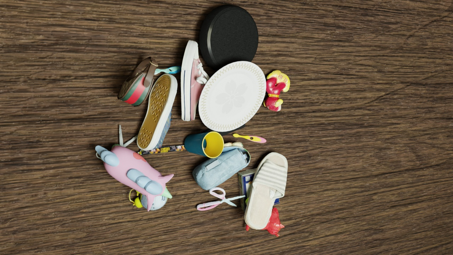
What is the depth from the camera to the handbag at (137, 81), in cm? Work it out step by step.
Edge pixels: (149, 56), (129, 104)
Real span parallel to the image plane ≈ 13.8 cm
Span in pixels = √((149 - 129)² + (104 - 56)²) = 52 px
Focal length ≈ 320 px
Distance from the camera = focal length × real span / span in pixels = 320 × 13.8 / 52 = 84.9 cm
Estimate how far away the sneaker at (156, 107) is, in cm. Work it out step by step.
Edge pixels: (170, 74), (147, 150)
Real span parallel to the image plane ≈ 23.6 cm
Span in pixels = √((170 - 147)² + (150 - 74)²) = 79 px
Distance from the camera = focal length × real span / span in pixels = 320 × 23.6 / 79 = 95.6 cm
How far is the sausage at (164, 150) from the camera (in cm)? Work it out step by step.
Edge pixels: (137, 152), (184, 147)
Real span parallel to the image plane ≈ 14.7 cm
Span in pixels = √((184 - 137)² + (152 - 147)²) = 47 px
Distance from the camera = focal length × real span / span in pixels = 320 × 14.7 / 47 = 100.1 cm
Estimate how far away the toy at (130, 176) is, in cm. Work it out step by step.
Edge pixels: (114, 145), (170, 198)
Real span parallel to the image plane ≈ 21.4 cm
Span in pixels = √((170 - 114)² + (198 - 145)²) = 77 px
Distance from the camera = focal length × real span / span in pixels = 320 × 21.4 / 77 = 88.9 cm
